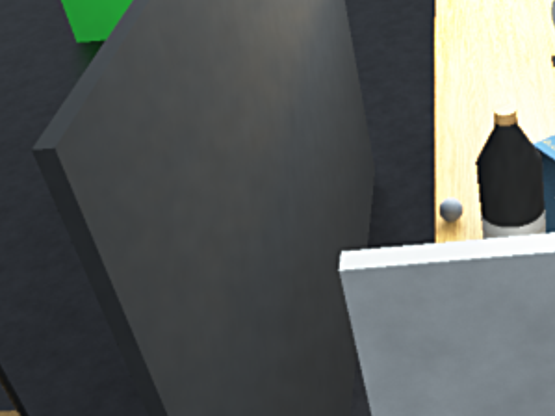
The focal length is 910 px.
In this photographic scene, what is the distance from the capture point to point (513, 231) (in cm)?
116.4

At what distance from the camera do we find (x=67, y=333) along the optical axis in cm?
255.6

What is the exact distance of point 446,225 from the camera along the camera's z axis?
1.450 meters

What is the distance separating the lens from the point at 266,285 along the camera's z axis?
1475mm

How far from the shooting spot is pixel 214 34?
4.349ft

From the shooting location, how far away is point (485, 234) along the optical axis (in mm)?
1205

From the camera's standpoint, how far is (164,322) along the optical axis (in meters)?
1.046

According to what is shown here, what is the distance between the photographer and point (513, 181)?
3.670 ft
